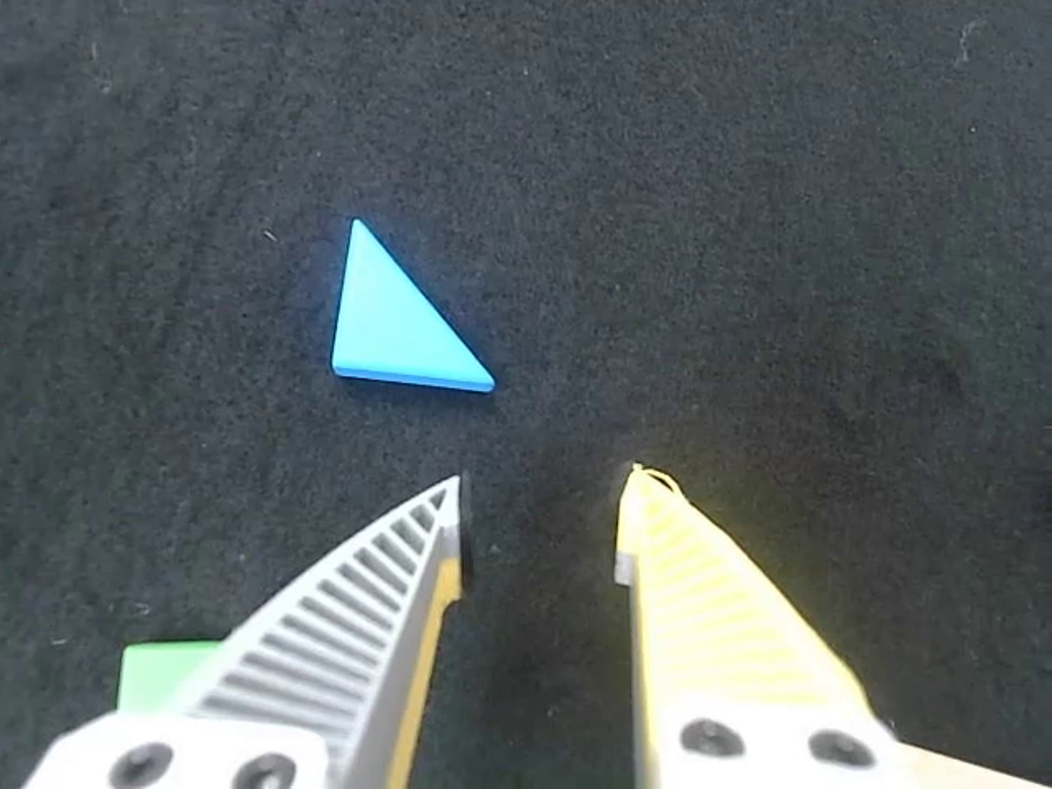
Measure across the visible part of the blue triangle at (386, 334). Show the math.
Physical size ≈ 2.4 cm
Edge pixels: (339, 374), (428, 300)
Apparent size = √((428 − 339)² + (374 − 300)²) = 116 px
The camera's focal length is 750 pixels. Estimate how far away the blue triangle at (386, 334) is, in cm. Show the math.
Depth = focal length × physical size / apparent size = 750 × 2.4 / 116 = 15.5 cm
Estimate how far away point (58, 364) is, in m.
0.15
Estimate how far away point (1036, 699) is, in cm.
16.4
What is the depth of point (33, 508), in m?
0.15
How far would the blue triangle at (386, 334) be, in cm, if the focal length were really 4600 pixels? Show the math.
Depth = focal length × physical size / apparent size = 4600 × 2.4 / 116 = 95.2 cm
